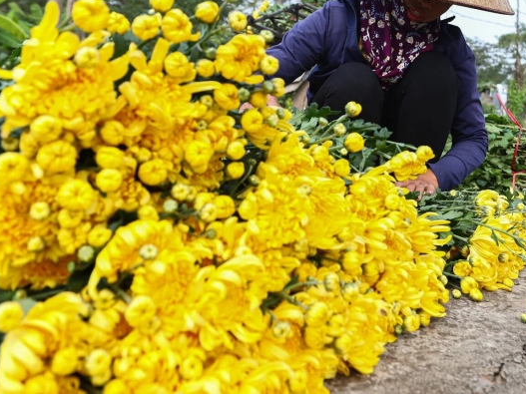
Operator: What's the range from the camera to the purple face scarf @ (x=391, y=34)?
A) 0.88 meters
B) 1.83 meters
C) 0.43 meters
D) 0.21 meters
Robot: B
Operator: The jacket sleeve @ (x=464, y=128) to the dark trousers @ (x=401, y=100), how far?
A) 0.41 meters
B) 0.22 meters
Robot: B
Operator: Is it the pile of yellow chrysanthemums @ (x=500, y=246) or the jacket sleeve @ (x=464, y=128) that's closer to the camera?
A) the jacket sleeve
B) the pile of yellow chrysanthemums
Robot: B
